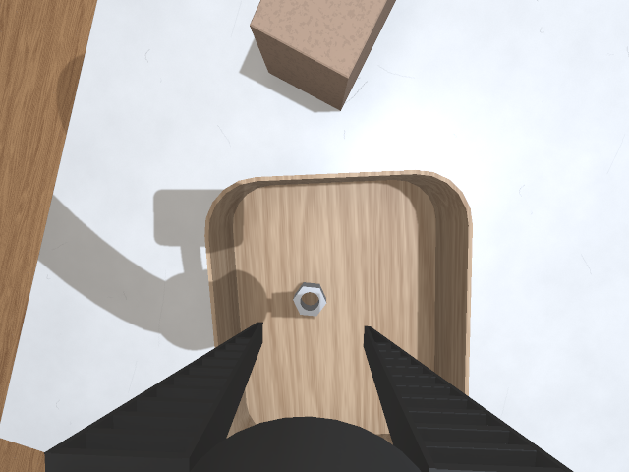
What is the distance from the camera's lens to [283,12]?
0.178 meters

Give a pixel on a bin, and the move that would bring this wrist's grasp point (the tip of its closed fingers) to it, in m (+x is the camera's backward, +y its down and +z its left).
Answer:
(362,273), offset (-0.098, -0.022, -0.044)

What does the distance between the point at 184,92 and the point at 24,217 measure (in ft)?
3.956

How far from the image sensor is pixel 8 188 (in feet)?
3.342

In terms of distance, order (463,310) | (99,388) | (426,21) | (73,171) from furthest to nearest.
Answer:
1. (99,388)
2. (73,171)
3. (426,21)
4. (463,310)

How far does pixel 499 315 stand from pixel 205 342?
0.913ft

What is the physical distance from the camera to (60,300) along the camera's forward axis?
10.89 inches

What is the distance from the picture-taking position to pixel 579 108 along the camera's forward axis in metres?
0.246

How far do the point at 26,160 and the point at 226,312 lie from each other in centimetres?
124.7

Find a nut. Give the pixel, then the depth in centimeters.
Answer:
(306, 307), 26.2 centimeters

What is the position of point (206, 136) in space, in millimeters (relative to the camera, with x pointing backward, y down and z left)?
(-255, -88, 95)

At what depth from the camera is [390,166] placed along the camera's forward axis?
0.838 feet

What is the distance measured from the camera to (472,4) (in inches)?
9.37

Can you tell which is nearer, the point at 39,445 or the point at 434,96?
the point at 434,96

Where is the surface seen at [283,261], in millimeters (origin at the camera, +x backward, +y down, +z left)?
(-265, 23, 28)

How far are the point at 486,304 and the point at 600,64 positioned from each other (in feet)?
0.729

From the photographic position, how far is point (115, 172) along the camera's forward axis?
0.855 feet

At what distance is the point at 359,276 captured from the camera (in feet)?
0.869

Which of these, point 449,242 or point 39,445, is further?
point 39,445
